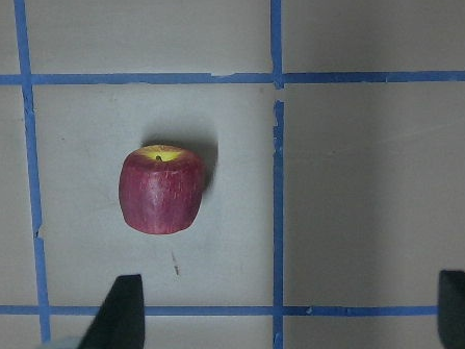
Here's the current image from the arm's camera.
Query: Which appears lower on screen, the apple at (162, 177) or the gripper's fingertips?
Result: The gripper's fingertips.
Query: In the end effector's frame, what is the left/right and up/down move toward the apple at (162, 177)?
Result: 8.7 centimeters to the left / 2.7 centimeters down.
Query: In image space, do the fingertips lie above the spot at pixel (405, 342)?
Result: Yes.
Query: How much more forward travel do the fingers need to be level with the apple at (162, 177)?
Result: 24.1 centimeters.
